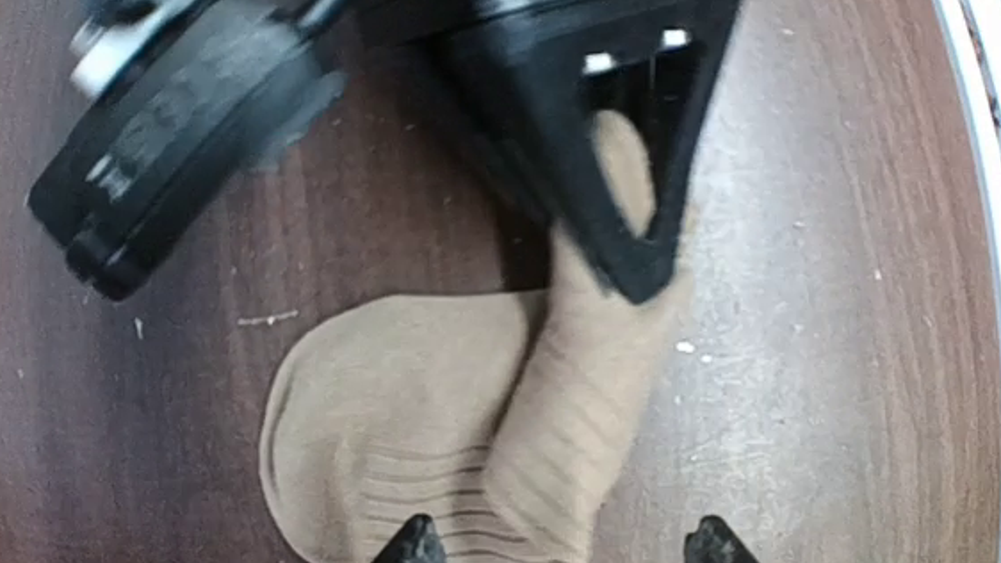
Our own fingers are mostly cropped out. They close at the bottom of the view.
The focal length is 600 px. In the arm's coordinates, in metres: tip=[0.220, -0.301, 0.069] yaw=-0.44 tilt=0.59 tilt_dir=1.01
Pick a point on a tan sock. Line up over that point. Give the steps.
Tan sock: pixel (421, 433)
Where the gripper would land: (551, 488)
Gap right in the image ~ -0.033 m
Gap up in the image ~ 0.010 m
Image right, in the arm's axes = (cos(yaw), sin(yaw)) = (cos(-0.44), sin(-0.44)) = (0.905, -0.426)
Image up, in the arm's axes = (-sin(yaw), cos(yaw)) = (0.426, 0.905)
Move = gap right * image right + gap up * image up = -0.033 * (0.905, -0.426) + 0.010 * (0.426, 0.905) = (-0.026, 0.023) m
Target = tip + move = (0.220, -0.301) + (-0.026, 0.023) = (0.194, -0.278) m
Length of the move = sqrt((-0.026)**2 + 0.023**2) = 0.035 m
Already lined up (within 0.02 m)? 0.035 >= 0.02, so no
